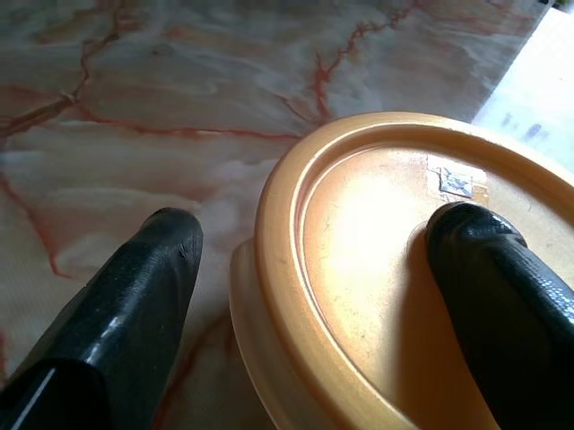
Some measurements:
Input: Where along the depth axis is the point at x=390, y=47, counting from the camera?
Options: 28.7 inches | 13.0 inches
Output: 13.0 inches
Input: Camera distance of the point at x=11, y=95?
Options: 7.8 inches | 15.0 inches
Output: 7.8 inches
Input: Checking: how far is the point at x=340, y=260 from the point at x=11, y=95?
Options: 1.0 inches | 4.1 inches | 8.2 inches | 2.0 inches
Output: 8.2 inches
